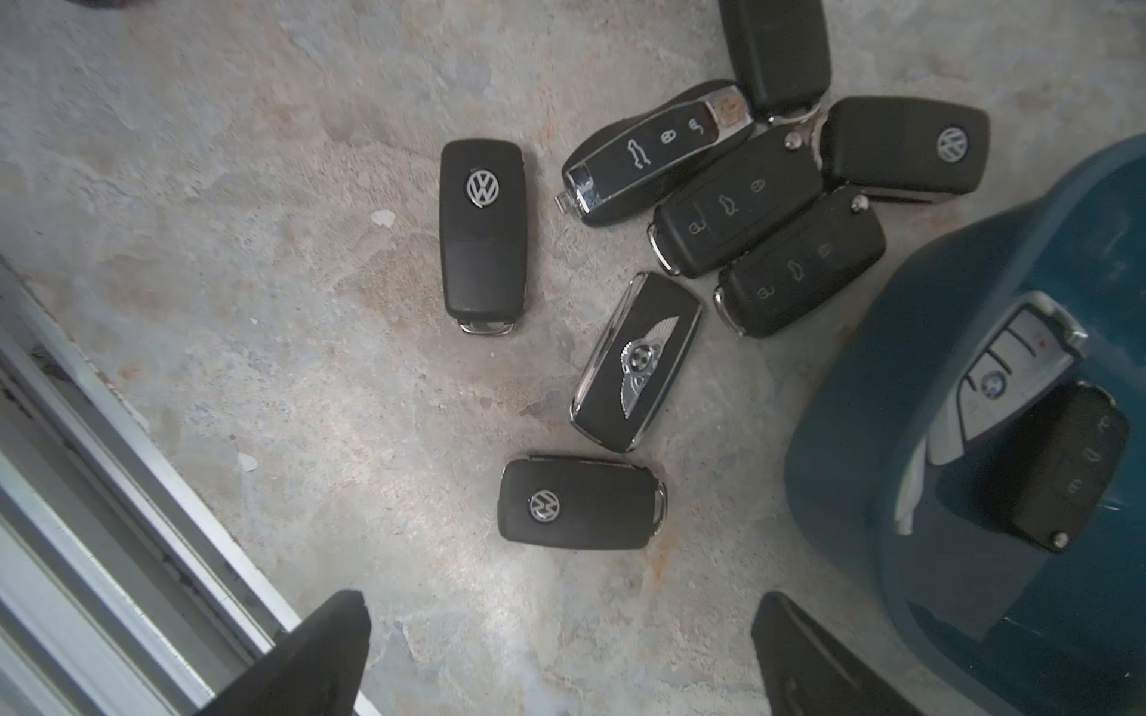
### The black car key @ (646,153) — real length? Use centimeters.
8.5 cm.

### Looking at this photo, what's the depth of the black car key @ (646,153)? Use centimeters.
15.8 cm.

